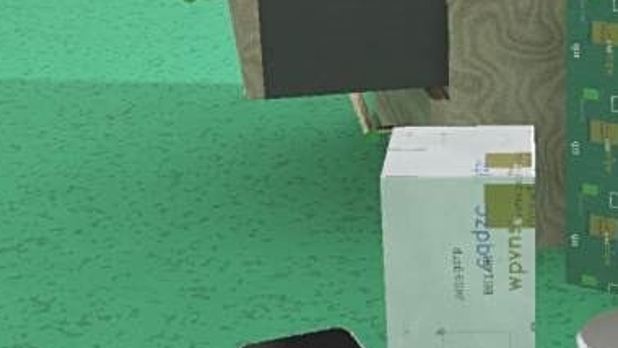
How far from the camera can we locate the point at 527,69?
0.985 m

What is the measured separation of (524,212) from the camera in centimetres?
62.5

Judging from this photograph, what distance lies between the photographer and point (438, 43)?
3.235ft

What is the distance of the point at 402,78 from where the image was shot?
0.992 m

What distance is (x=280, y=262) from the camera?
1.034 meters

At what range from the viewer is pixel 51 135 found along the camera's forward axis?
1.337 meters

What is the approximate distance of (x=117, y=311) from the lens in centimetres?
97.4
